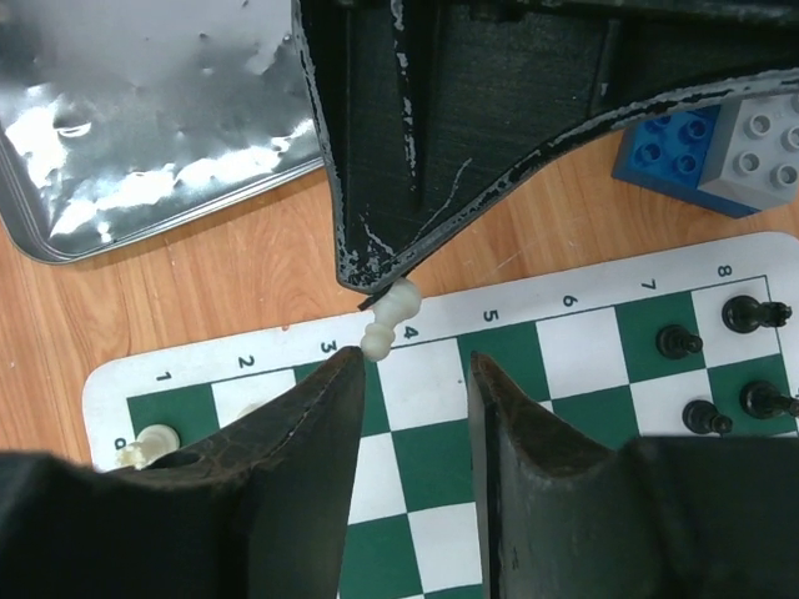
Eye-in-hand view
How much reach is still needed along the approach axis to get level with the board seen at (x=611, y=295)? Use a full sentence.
In the gripper's forward direction, the gap from the tips to the board seen at (x=611, y=295) measures 3.0 inches.
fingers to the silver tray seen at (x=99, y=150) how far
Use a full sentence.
Distance from the claw tips to the silver tray seen at (x=99, y=150) is estimated at 7.5 inches.
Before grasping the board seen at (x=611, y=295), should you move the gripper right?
Yes
